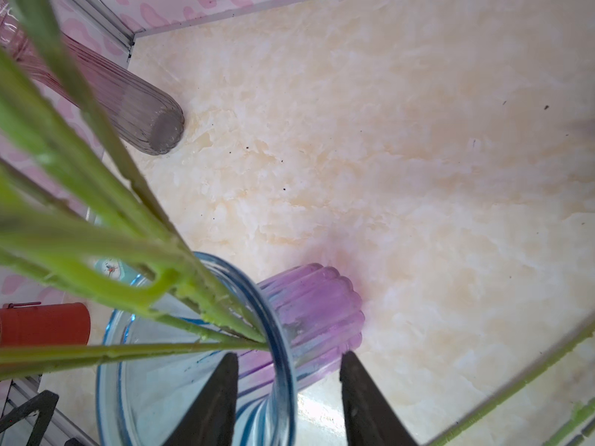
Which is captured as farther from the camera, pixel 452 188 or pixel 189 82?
pixel 189 82

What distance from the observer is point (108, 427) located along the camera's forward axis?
0.335 feet

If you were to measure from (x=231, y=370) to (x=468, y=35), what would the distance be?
39.4cm

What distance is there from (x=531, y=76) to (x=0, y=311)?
0.731 meters

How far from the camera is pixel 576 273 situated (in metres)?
0.231

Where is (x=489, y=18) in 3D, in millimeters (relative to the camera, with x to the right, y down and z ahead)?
(217, -217, 293)

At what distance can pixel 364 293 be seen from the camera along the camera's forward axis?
0.287m

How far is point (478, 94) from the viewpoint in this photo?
28.3 centimetres

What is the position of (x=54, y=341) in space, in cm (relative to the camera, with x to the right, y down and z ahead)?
(-39.1, 17.8, 38.3)

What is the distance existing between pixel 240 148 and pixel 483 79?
0.312 meters

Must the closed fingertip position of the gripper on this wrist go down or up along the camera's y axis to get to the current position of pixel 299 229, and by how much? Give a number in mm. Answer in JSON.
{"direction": "up", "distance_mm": 43}

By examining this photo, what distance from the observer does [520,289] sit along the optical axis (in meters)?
0.242

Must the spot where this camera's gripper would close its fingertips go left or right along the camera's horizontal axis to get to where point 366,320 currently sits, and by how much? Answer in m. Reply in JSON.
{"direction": "right", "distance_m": 0.081}

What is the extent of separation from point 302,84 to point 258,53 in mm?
107

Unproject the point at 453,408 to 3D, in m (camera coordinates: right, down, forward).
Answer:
(0.147, 0.165, 0.242)

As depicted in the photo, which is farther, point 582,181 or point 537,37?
point 537,37

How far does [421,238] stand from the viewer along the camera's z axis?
277 mm

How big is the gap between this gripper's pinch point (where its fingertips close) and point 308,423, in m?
0.249

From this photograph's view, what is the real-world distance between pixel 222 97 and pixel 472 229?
0.398 m

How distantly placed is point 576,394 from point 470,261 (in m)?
0.121

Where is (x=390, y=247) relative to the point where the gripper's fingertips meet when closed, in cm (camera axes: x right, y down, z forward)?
(10.9, -2.5, 19.2)

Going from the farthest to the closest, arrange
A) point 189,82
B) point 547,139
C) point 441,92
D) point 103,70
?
1. point 189,82
2. point 103,70
3. point 441,92
4. point 547,139

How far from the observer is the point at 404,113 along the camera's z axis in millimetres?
307

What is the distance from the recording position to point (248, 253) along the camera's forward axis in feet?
1.140

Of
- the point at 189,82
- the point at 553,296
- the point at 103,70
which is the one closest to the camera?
the point at 553,296

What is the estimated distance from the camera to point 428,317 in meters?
0.262

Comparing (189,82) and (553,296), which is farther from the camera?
(189,82)
